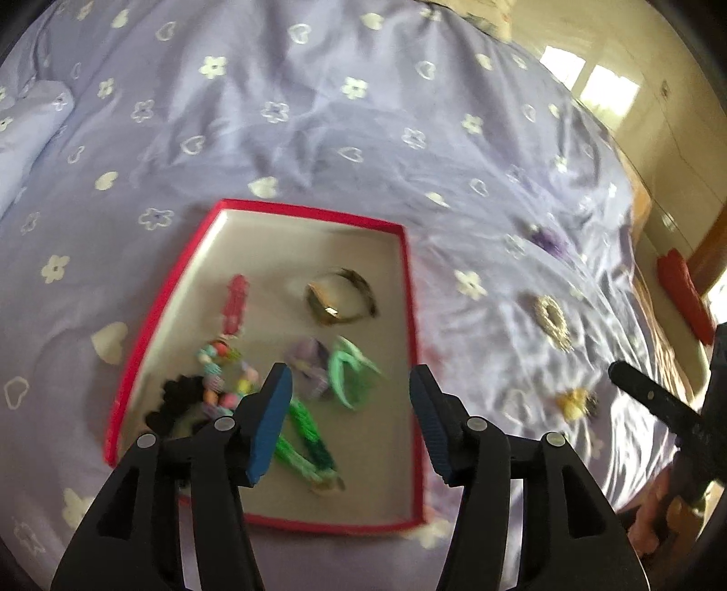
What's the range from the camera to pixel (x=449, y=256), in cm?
The camera is 32.8 centimetres from pixel (x=449, y=256).
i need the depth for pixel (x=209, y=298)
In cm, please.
Maybe 23.2 centimetres.
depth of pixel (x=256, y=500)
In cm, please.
It's roughly 14.1 centimetres from the lens.
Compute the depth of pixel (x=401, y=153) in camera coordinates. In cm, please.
I'd estimate 42.4 centimetres.
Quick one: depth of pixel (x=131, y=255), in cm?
Roughly 22.1 centimetres from the viewpoint.
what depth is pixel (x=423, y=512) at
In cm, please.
Its depth is about 13.3 centimetres.
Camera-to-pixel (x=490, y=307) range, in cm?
I'd estimate 29.6 centimetres.
